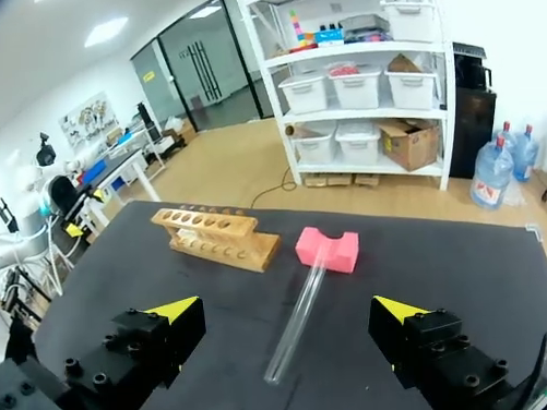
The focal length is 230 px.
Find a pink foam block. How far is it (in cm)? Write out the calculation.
Position in the image: (342, 256)
Endpoints: (297, 242), (357, 254)
Size in pixels = √((357 - 297)² + (254 - 242)²) = 61 px
Actual size ≈ 8.5 cm
Depth = focal length × actual size / size in pixels = 230 × 8.5 / 61 = 32.0 cm
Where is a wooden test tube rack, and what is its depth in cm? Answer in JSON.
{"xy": [227, 229], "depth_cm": 31.1}
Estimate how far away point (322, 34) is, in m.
1.02
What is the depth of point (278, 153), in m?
2.39
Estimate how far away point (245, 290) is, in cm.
33.2
